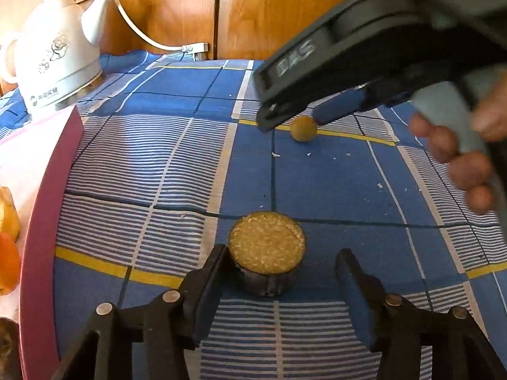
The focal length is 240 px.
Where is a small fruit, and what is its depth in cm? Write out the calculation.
Pixel: (304, 126)
Opposite edges: (290, 128), (317, 128)
Size in the image = 317 - 290 = 27 px
True size ≈ 2.3 cm
Distance from the camera = focal length × true size / size in the image = 240 × 2.3 / 27 = 20.4 cm
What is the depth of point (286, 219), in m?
0.108
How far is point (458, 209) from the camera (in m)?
0.174
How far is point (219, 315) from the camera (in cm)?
9.5
